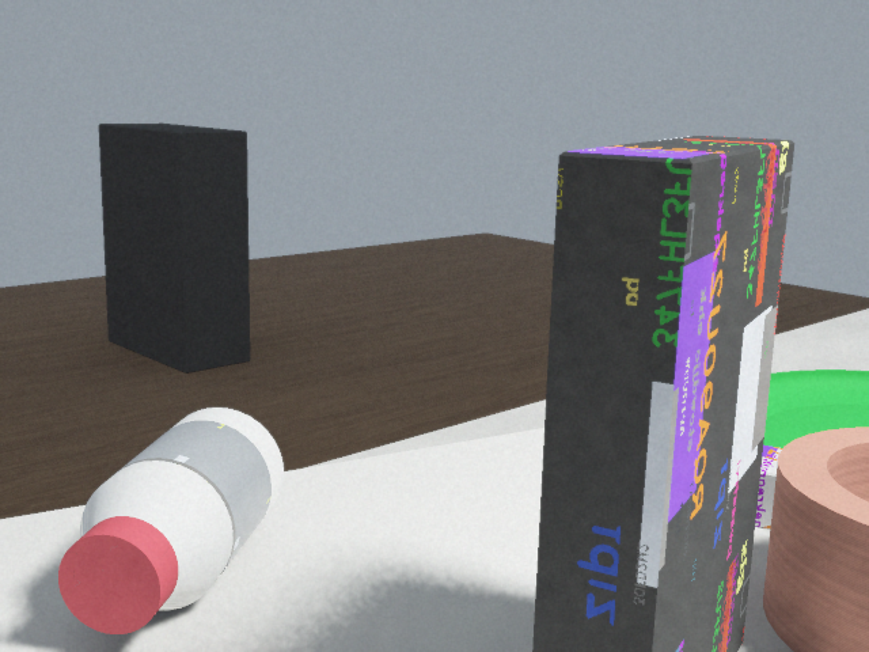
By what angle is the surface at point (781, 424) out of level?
0°
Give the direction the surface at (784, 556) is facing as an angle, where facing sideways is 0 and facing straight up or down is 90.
0°
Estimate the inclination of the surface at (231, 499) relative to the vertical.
25°
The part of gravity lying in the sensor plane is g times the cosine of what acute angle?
13°
